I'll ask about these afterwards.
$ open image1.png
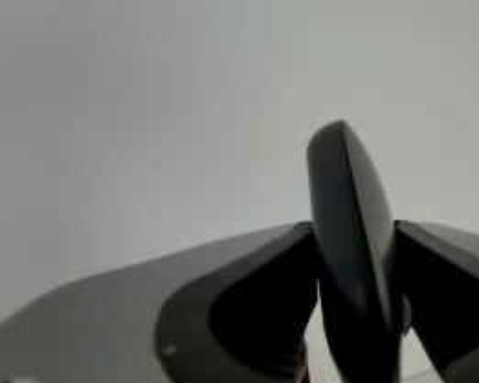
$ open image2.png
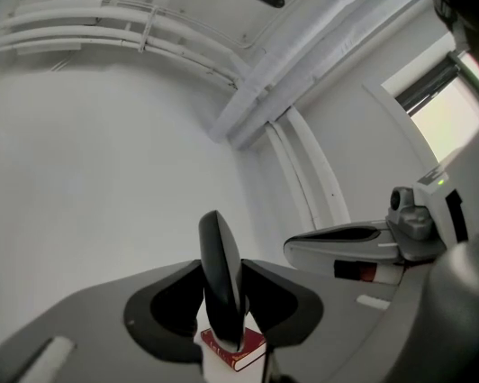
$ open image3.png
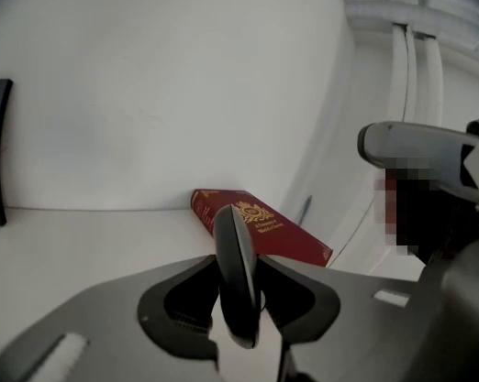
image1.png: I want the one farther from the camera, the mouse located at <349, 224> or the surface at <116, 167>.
surface at <116, 167>
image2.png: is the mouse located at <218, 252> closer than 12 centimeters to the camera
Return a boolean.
True
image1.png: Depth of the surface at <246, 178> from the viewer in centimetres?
46.2
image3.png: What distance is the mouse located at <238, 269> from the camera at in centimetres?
7.6
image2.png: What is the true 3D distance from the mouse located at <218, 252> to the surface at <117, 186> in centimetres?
69.5
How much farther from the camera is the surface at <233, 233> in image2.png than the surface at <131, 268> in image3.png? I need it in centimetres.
67.6
